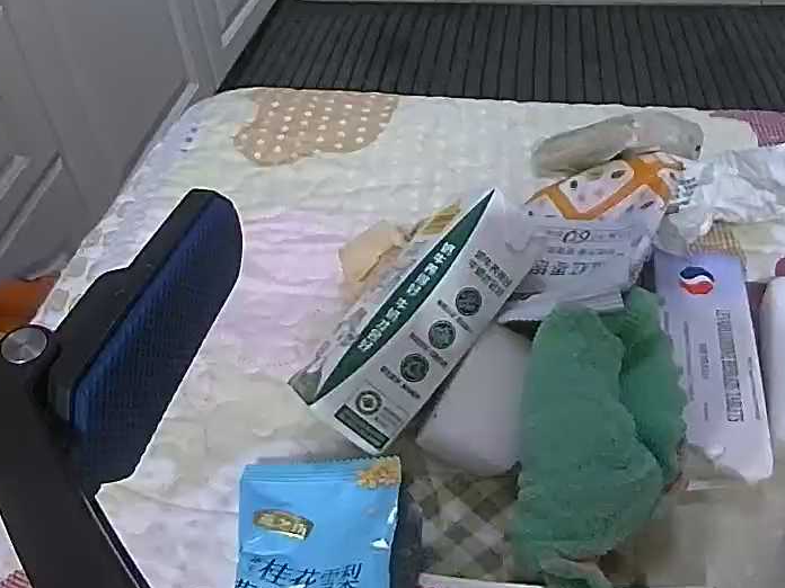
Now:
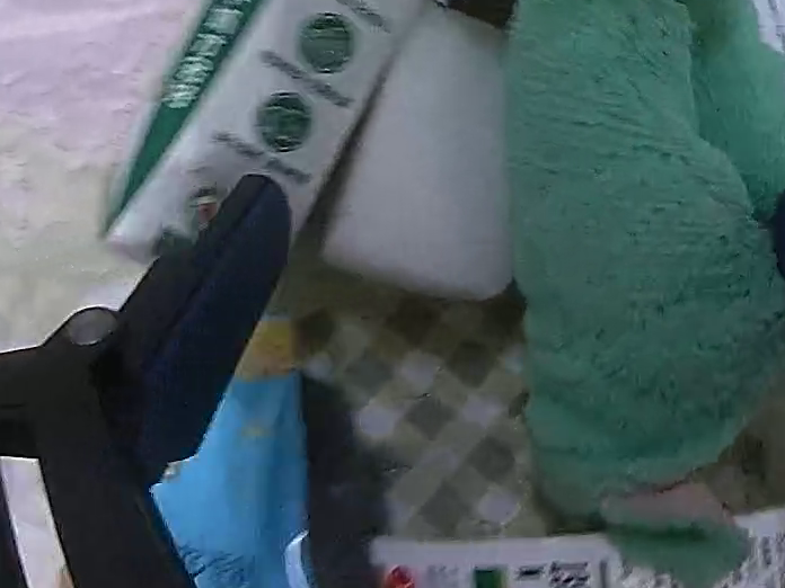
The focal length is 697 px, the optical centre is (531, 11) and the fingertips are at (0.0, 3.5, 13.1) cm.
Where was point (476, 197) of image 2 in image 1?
[505, 418]
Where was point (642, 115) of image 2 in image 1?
[583, 383]
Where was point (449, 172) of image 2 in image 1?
[492, 404]
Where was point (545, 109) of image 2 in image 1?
[540, 375]
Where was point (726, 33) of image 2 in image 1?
[646, 353]
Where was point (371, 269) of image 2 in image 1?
[445, 447]
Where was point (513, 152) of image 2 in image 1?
[525, 396]
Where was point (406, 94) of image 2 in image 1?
[476, 364]
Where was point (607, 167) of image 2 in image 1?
[562, 403]
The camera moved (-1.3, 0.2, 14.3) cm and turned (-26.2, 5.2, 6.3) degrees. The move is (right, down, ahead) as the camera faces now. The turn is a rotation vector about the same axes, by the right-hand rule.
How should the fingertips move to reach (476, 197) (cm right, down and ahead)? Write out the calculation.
Match in image 1: (505, 418)
Lens distortion: too large to triangulate
Depth ~ 13.2 cm
Right of the camera = (x - centre x) * depth / focal length = (476 - 531) * 13.2 / 697 = -1.0 cm
Down from the camera = (y - centre y) * depth / focal length = (197 - 11) * 13.2 / 697 = 3.5 cm
Offset = (right, down, depth) - fingertips = (-1.0, 3.5, 13.2) - (0.0, 3.5, 13.1) = (-1.0, 0.0, 0.1) cm
Is that point where the fingertips would close? yes
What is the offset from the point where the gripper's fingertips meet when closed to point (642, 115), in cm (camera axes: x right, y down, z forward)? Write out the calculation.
Match in image 1: (583, 383)
Lens distortion: too large to triangulate
Depth ~ 11.4 cm
Right of the camera = (x - centre x) * depth / focal length = (642 - 531) * 11.4 / 697 = 1.8 cm
Down from the camera = (y - centre y) * depth / focal length = (115 - 11) * 11.4 / 697 = 1.7 cm
Offset = (right, down, depth) - fingertips = (1.8, 1.7, 11.4) - (0.0, 3.5, 13.1) = (1.8, -1.8, -1.7) cm
Is that point where the fingertips would close? no
